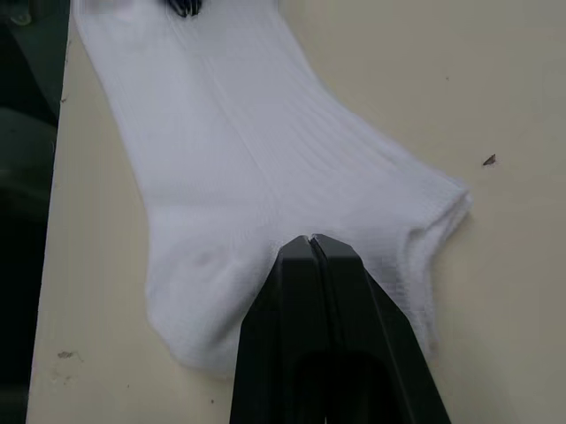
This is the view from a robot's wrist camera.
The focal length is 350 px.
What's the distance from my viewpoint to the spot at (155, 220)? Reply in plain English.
From where the picture was taken, the spot at (155, 220) is about 0.118m away.
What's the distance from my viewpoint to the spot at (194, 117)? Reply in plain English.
From where the picture was taken, the spot at (194, 117) is about 0.142m away.
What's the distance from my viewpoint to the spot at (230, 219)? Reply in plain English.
From where the picture was taken, the spot at (230, 219) is about 0.112m away.
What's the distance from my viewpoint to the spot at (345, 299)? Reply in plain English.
From where the picture was taken, the spot at (345, 299) is about 0.064m away.
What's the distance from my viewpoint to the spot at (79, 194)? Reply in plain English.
From where the picture was taken, the spot at (79, 194) is about 0.131m away.
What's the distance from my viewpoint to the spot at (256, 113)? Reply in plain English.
From where the picture was taken, the spot at (256, 113) is about 0.142m away.
